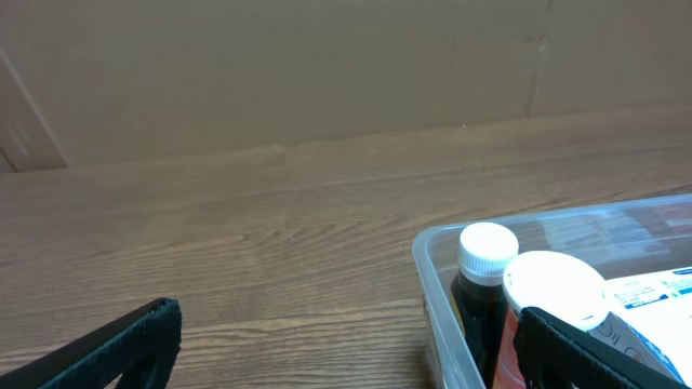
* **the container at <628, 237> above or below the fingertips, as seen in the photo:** above
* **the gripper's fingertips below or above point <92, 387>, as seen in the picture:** above
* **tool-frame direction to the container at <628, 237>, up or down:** down
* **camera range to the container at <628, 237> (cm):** 22.9
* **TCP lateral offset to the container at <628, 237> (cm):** 18.6 right
